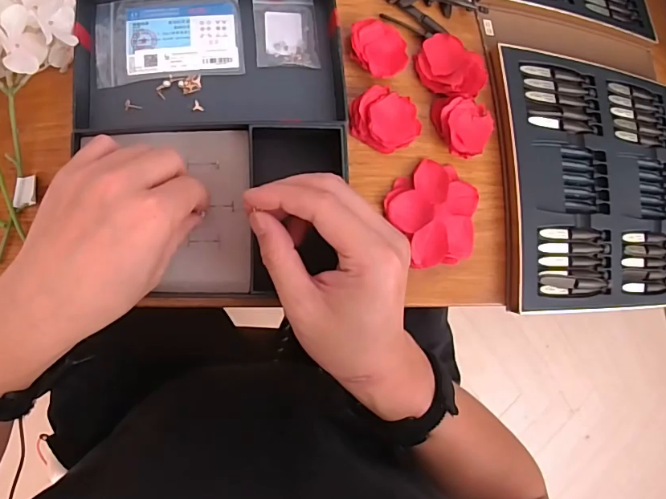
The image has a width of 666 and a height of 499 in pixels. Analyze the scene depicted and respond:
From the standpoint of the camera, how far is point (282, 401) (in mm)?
391

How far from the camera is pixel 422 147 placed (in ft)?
1.322

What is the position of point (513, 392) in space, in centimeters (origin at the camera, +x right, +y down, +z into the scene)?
(47.4, 33.0, 115.1)

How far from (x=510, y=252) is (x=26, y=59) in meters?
0.400

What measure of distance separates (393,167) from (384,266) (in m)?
0.151

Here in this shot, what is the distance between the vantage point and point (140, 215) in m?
0.245

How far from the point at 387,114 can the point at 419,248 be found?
0.106 meters

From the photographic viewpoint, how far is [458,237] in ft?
1.311

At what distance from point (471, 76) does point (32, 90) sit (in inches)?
14.30

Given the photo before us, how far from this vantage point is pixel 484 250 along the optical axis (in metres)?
0.410

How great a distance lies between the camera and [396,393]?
322 millimetres

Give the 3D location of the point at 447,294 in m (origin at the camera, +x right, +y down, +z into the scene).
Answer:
(0.098, 0.035, 0.407)

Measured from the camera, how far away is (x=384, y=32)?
1.247ft

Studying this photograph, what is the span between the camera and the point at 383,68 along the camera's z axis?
380 mm

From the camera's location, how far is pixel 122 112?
355 millimetres

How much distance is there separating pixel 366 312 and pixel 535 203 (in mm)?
213

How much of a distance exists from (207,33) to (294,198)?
0.186m

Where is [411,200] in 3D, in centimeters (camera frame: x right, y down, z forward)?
(6.4, -3.8, 39.0)
